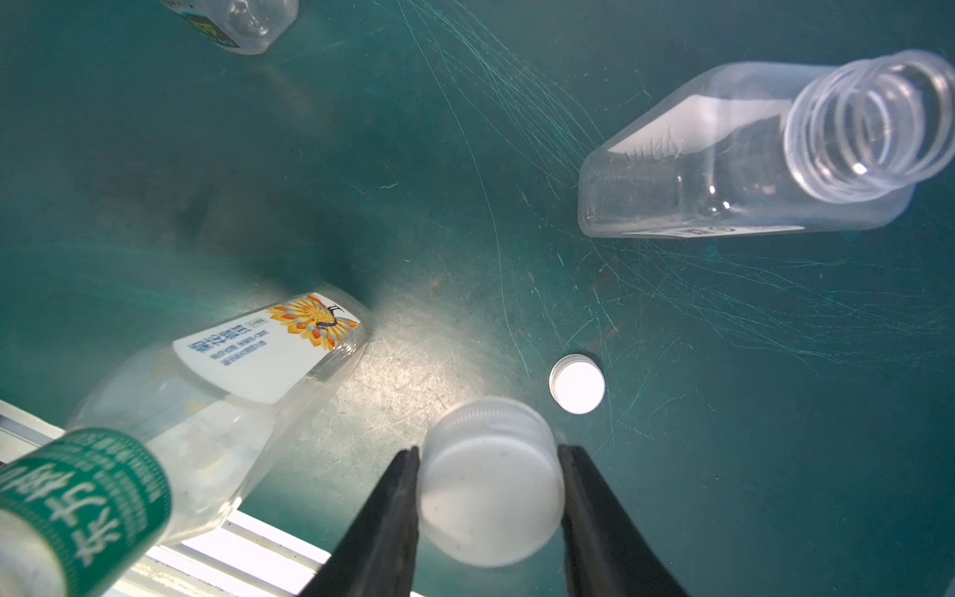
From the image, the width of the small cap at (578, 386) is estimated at 4.4 cm.
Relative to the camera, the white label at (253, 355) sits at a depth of 14.2 cm.
